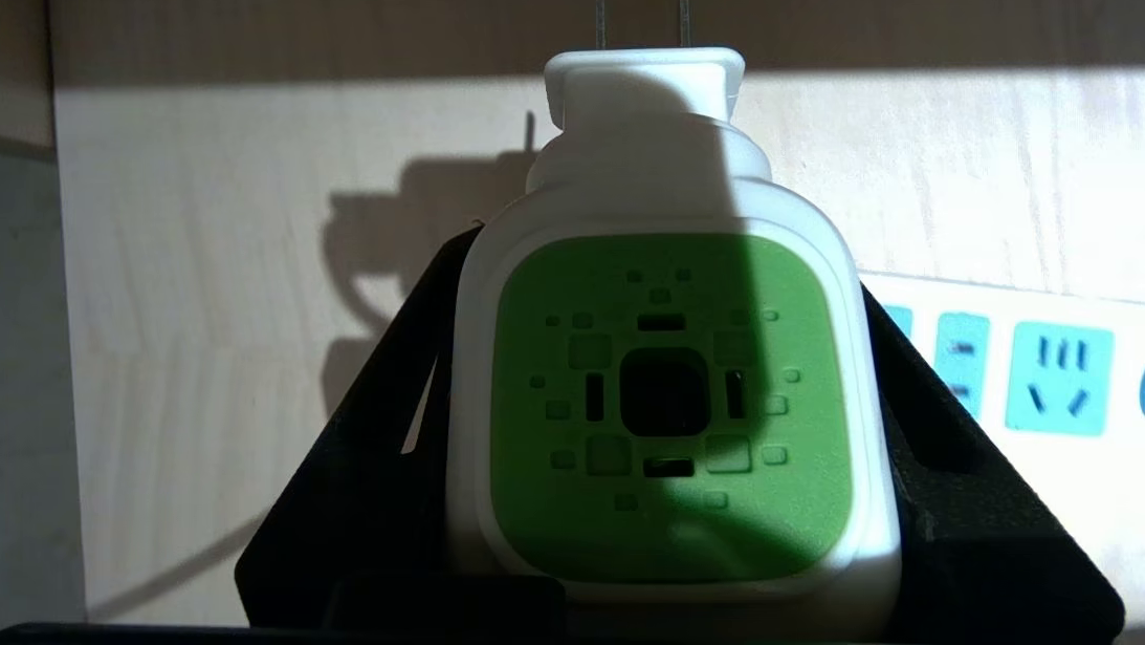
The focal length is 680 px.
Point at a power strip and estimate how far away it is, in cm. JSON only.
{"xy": [1098, 384], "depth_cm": 20.9}
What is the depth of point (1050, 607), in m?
0.066
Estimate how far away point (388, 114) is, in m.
0.216
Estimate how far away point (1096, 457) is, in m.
0.210
